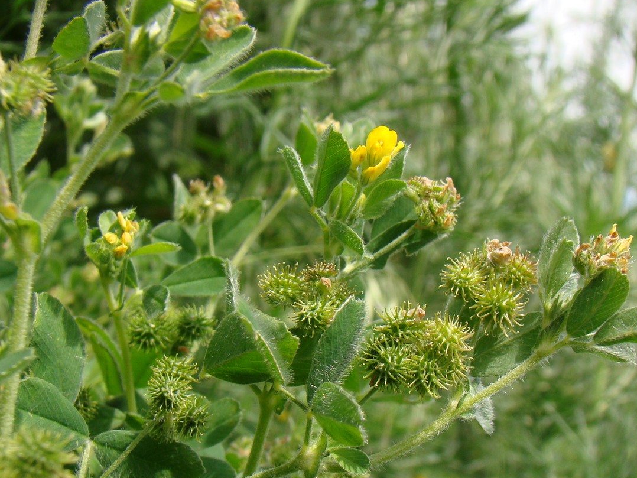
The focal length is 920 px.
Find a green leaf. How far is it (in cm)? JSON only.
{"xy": [270, 72], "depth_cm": 9.9}
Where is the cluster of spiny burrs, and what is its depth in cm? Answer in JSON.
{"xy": [416, 352], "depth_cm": 9.9}
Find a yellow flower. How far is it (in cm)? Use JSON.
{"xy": [376, 152], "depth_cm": 10.2}
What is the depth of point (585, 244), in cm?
10.2
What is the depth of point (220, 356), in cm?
9.4
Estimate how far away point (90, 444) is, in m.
0.096
